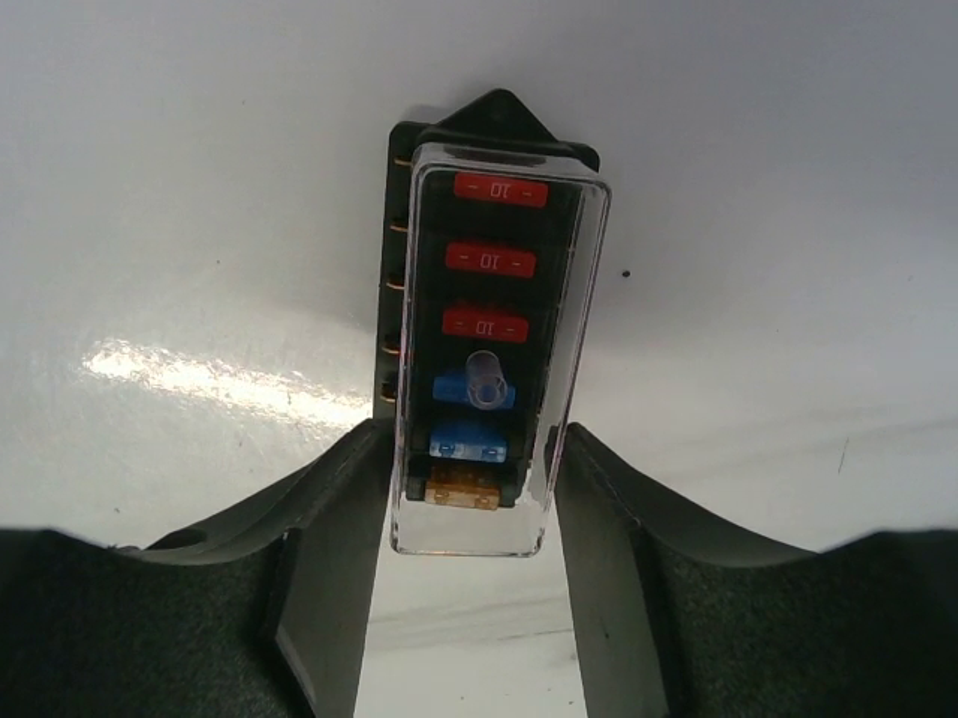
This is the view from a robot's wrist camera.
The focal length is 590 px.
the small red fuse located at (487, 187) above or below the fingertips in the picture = above
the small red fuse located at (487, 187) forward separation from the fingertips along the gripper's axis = 22 mm
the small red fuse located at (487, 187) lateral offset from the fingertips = right by 6 mm
